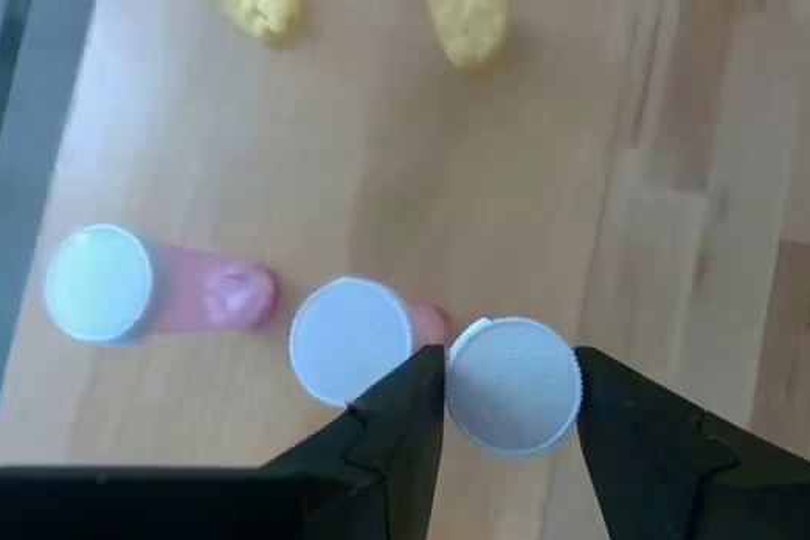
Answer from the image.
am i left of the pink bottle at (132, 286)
no
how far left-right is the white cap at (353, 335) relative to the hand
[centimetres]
3 centimetres to the left
